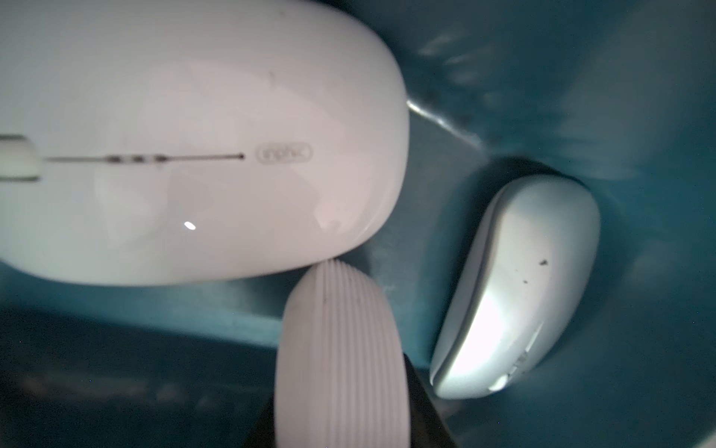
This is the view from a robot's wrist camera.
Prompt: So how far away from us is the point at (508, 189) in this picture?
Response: 9.6 cm

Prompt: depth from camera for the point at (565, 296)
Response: 10.4 cm

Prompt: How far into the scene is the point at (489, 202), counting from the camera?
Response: 10.8 cm

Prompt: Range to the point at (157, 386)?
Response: 10.3 cm

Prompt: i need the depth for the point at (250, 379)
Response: 11.4 cm

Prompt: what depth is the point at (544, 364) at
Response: 12.9 cm

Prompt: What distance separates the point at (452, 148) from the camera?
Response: 9.4 cm

